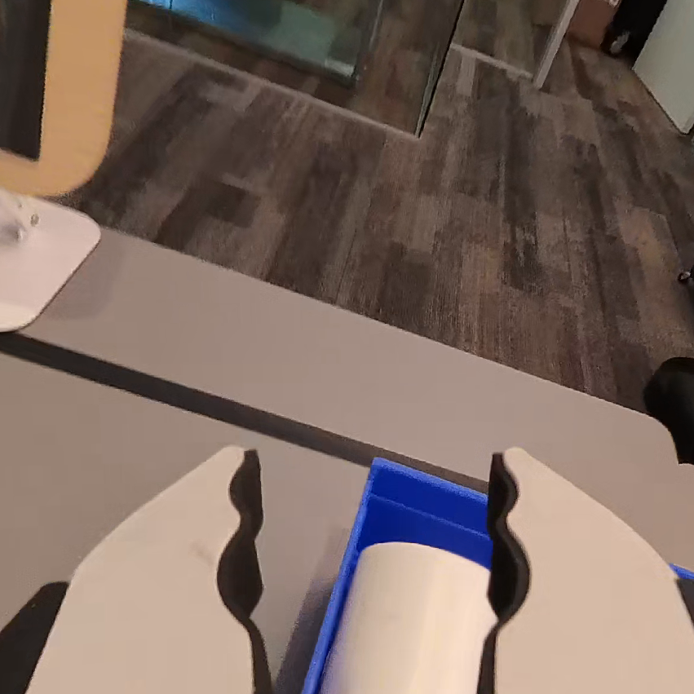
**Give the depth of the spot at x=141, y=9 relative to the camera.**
3.04 meters

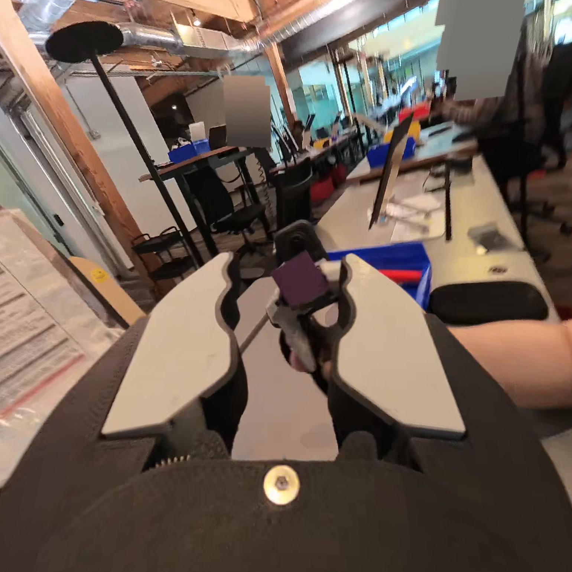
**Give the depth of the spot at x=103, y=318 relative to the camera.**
0.49 meters

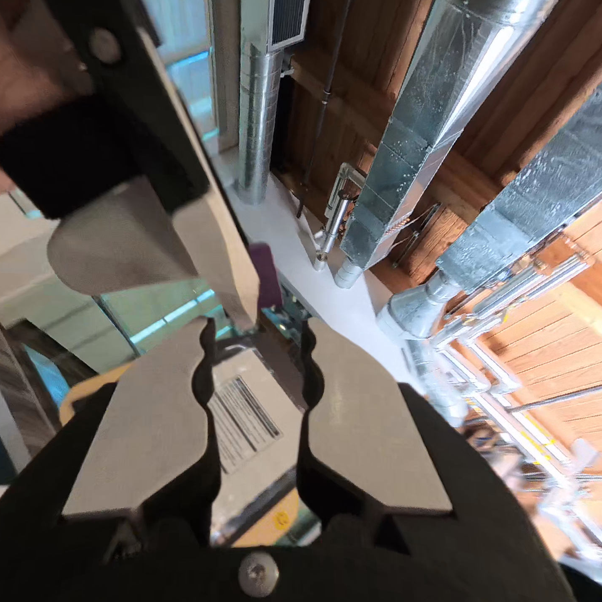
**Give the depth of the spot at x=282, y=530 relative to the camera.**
0.45 meters

